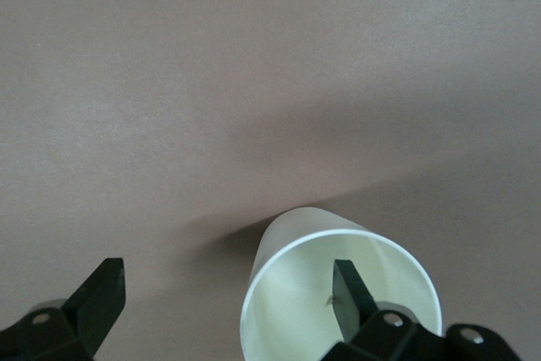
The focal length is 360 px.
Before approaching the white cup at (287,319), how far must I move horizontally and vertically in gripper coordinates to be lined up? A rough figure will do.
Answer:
right 3 centimeters / down 4 centimeters
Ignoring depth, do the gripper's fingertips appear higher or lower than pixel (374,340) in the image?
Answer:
higher
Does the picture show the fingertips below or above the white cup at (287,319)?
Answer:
above
